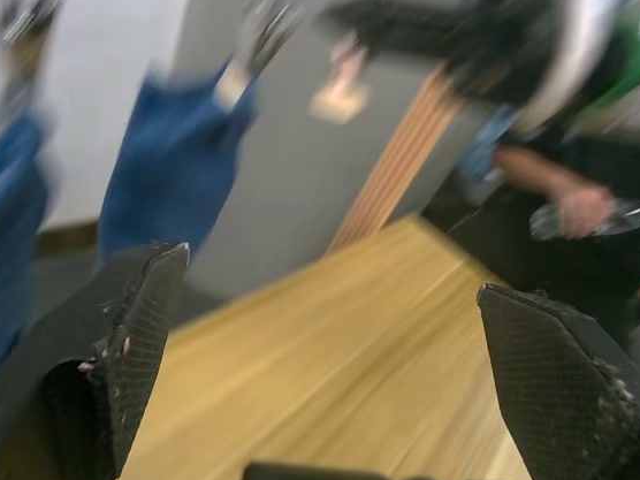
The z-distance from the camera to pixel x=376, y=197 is 57.9 cm.
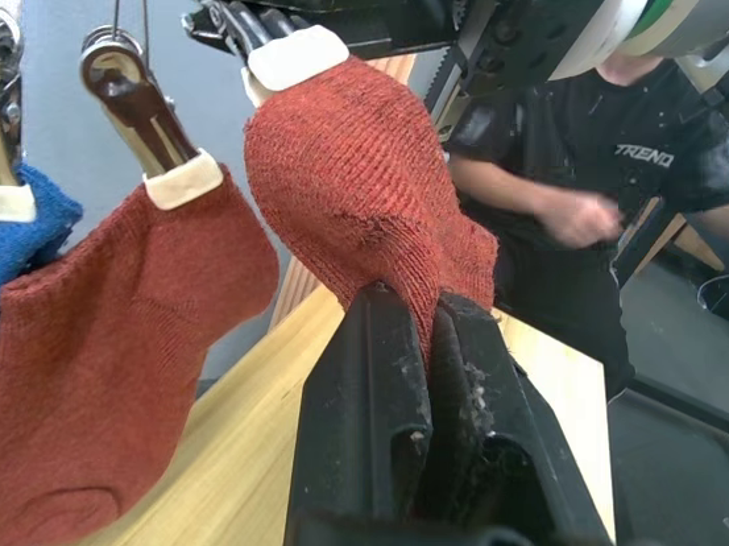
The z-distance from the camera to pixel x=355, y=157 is 8.9 cm.
